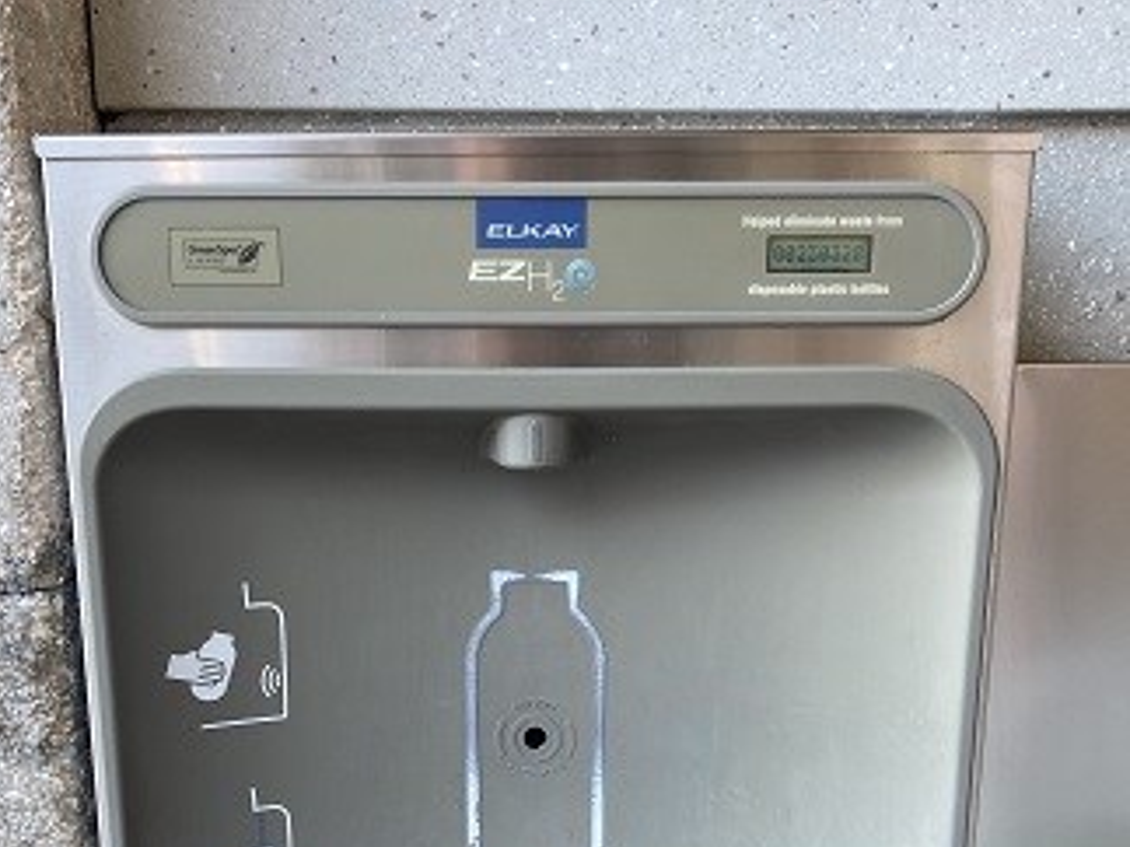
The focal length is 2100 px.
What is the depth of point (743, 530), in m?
1.06
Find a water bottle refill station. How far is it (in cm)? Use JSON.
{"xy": [537, 712], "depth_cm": 110.1}
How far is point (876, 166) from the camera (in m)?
0.98
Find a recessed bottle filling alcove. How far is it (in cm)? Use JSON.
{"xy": [544, 764], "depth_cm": 111.0}
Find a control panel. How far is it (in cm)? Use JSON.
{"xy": [547, 257], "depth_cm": 98.6}
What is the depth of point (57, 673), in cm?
106.5
